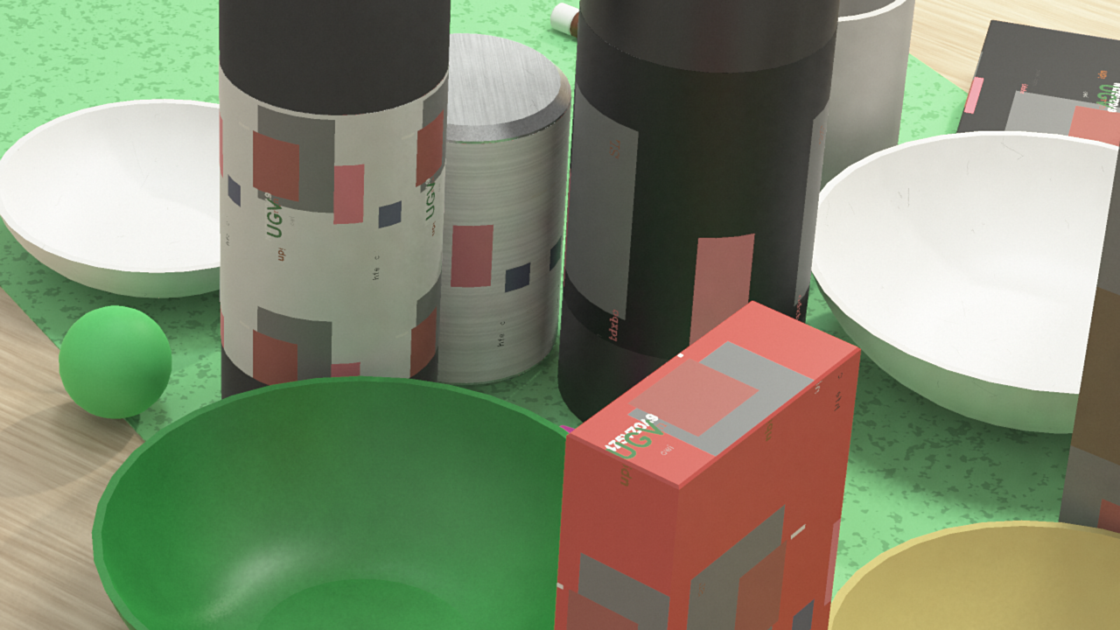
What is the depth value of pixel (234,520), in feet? 3.7
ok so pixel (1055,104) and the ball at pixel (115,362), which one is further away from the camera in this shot pixel (1055,104)
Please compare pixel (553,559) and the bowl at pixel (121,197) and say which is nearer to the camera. pixel (553,559)
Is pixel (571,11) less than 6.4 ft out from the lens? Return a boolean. True
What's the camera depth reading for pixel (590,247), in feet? 3.9
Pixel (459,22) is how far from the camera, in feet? 4.8
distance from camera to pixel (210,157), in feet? 4.4
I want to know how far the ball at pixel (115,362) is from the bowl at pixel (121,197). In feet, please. 0.5
